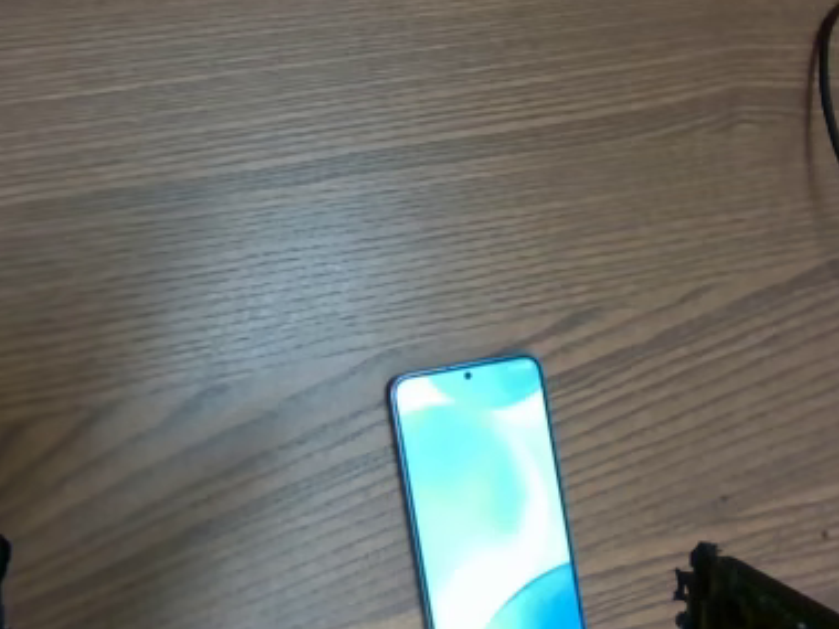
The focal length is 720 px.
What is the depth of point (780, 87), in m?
0.384
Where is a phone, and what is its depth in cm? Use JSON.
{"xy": [484, 486], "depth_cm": 32.4}
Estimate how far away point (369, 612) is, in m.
0.318
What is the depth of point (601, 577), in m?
0.345
